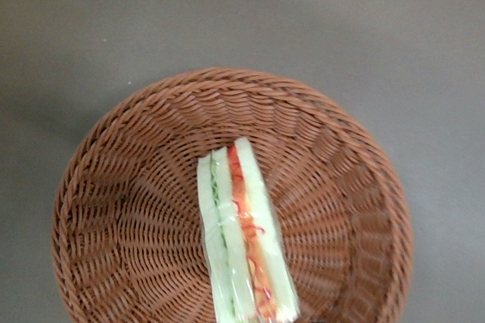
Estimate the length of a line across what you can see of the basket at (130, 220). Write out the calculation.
True size ≈ 28.8 cm
Edge pixels: (52, 234), (411, 234)
Size in the image = 411 - 52 = 359 px
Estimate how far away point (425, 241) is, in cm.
31.5
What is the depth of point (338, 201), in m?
0.298
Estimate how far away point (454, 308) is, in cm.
32.3
